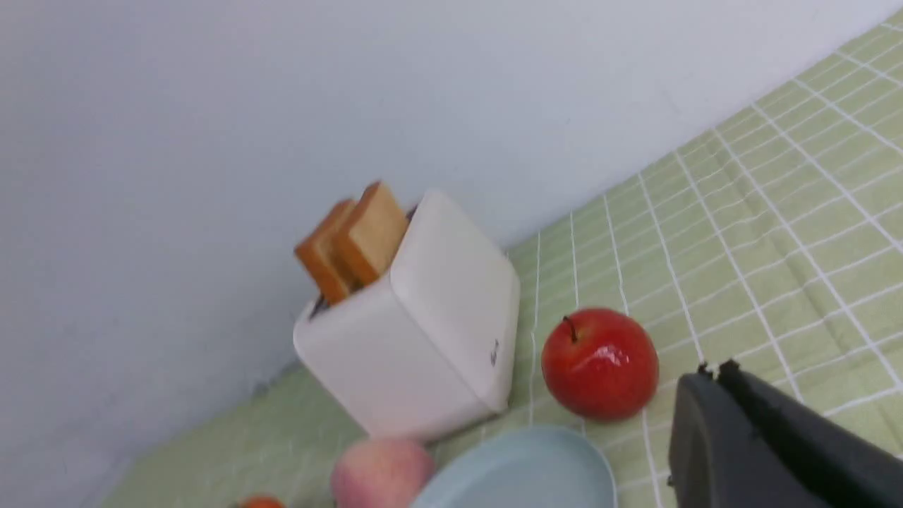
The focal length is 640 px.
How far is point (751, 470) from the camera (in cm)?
8.3
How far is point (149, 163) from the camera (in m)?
0.849
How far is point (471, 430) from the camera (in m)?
0.559
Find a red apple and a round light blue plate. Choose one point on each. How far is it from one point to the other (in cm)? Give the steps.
Red apple: pixel (600, 358), depth ~ 42.0 cm
Round light blue plate: pixel (537, 468), depth ~ 46.3 cm
Difference in the image plane ~ 9.3 cm
Depth difference = 46.3 - 42.0 = 4.3 cm
Straight-line distance = sqrt(difference in the image plane**2 + depth difference**2) = sqrt(9.3**2 + 4.3**2) = 10.2 cm
